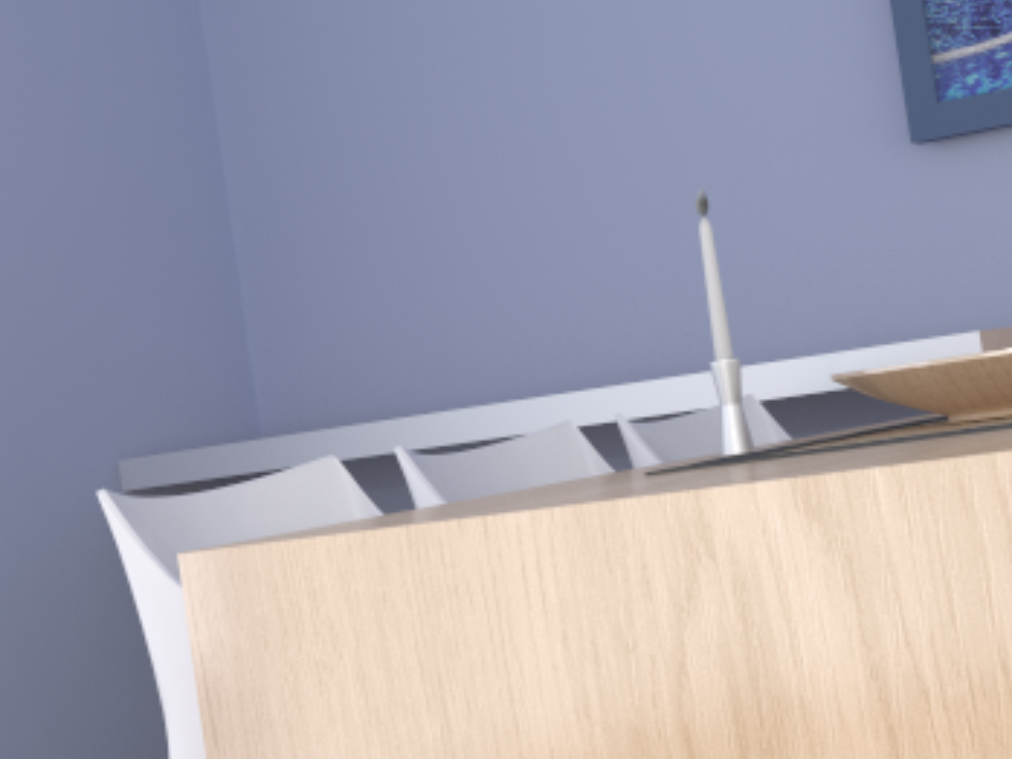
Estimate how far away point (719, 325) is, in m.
3.31
